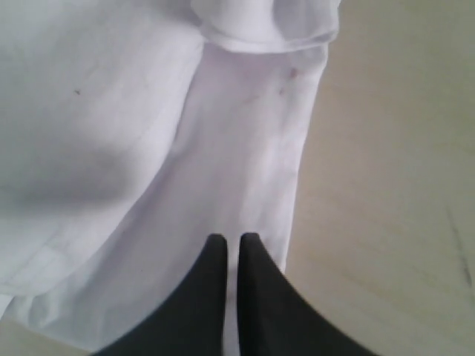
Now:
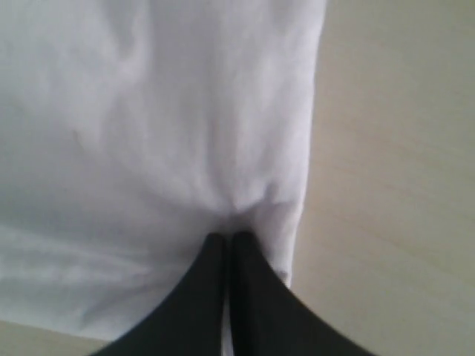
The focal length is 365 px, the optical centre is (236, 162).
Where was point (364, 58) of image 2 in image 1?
[355, 157]
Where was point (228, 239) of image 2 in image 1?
on the gripper
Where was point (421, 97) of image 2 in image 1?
[395, 187]
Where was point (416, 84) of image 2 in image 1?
[391, 178]
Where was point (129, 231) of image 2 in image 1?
[184, 269]
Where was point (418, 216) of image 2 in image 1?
[394, 272]
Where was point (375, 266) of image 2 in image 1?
[363, 308]
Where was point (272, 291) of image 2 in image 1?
on the gripper
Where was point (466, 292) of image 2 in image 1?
[431, 333]
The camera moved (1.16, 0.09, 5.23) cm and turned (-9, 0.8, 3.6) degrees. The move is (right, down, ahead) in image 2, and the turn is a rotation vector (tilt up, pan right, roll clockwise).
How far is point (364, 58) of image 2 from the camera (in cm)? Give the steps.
Match in image 1: (355, 157)
Lens distortion: small
With the camera's turn undone = (355, 157) rotated by (9, -0.8, -3.6) degrees = (349, 92)
Parallax in y = 92 - 58 = 34 px
Pixels from centre = 92 - 162 = -70 px
Depth = (focal length × move down - pixels from centre × move ahead) / parallax = (365 × 0.09 - (-70) × 5.23) / 34 = (32.85 - (-366.1)) / 34 = 398.95 / 34 = 11.7 cm
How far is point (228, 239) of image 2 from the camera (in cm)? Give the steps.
Match in image 1: it moves with the camera, so can't triangulate
Depth ≈ 11.3 cm
